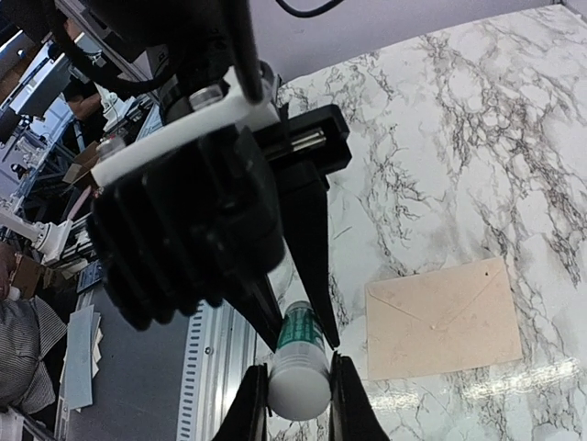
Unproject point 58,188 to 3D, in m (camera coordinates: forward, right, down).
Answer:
(2.849, -2.500, -0.328)

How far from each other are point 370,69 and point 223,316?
516 millimetres

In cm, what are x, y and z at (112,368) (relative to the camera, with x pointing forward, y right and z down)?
(49.5, -33.1, 28.6)

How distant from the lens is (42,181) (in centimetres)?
255.4

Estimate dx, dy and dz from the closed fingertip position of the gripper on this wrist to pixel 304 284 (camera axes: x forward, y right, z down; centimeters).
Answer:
(3.9, 0.7, -2.4)

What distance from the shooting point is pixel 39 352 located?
684 millimetres

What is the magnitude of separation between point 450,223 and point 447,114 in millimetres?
187

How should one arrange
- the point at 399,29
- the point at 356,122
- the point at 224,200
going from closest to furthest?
the point at 224,200 → the point at 356,122 → the point at 399,29

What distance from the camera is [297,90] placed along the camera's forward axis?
638mm

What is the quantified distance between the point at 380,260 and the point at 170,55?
31.1 cm

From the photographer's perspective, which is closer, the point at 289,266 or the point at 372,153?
the point at 289,266

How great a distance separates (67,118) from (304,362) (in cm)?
398.1

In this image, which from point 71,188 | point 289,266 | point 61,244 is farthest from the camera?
point 71,188

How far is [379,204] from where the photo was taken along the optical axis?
1.309 ft

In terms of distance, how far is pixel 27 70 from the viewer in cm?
268.7

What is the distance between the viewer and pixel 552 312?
0.748 ft

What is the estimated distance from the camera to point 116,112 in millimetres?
1225

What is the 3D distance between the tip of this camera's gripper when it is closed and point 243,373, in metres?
0.32

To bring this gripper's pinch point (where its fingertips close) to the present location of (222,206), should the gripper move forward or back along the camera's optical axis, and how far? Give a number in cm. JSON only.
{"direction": "back", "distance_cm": 4.4}

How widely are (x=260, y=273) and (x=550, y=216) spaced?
37.5cm

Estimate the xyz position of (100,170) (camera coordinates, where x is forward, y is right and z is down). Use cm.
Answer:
(6.0, -4.0, -1.0)

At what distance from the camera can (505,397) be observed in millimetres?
216

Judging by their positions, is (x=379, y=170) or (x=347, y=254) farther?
(x=379, y=170)

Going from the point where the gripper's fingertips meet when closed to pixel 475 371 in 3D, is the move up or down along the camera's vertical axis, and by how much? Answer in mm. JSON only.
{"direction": "down", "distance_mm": 96}

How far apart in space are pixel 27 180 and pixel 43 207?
0.42 meters

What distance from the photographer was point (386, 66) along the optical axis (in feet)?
1.77

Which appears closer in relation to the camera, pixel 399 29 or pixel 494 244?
pixel 494 244
